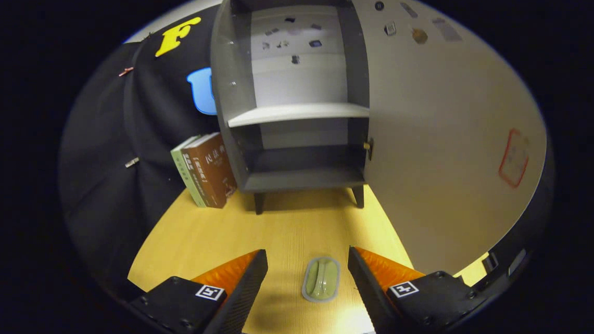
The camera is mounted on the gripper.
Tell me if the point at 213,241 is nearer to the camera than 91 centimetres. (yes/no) Yes
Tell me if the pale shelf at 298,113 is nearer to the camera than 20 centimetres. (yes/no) No
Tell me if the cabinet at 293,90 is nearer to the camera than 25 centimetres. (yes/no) No
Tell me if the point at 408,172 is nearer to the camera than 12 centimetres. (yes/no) No
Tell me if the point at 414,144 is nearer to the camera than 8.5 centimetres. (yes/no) No
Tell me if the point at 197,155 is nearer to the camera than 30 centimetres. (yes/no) No
